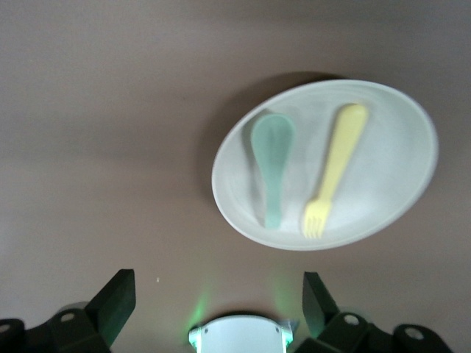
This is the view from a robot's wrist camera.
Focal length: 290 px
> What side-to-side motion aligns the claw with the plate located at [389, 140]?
From here, 15.0 centimetres right.
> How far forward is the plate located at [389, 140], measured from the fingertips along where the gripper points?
Approx. 10.6 centimetres.
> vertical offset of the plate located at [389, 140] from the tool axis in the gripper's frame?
Go 8.9 centimetres up.
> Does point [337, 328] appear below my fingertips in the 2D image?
Yes.
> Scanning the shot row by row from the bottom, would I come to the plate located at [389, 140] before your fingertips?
No.
